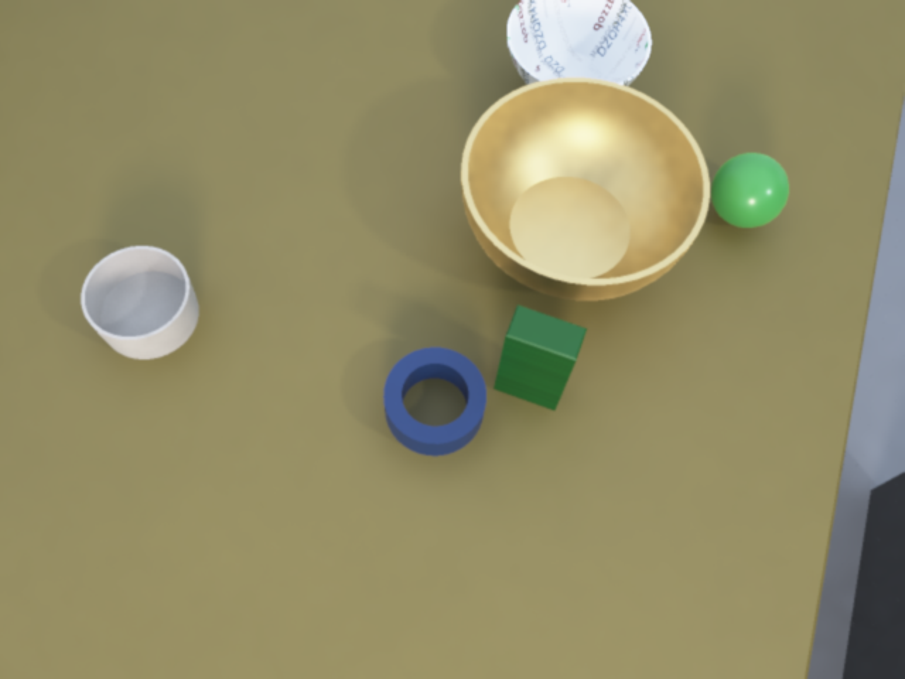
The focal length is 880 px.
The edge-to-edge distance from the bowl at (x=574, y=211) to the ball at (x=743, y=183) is 0.8 inches.
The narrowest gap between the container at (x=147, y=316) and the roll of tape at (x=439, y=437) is 4.1 inches.
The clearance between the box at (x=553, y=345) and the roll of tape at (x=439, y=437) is 0.3 inches.
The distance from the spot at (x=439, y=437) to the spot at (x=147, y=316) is 6.4 inches.
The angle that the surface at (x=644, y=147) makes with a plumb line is 27°.
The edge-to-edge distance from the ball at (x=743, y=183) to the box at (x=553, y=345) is 5.0 inches.
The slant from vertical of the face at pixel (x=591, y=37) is 35°.
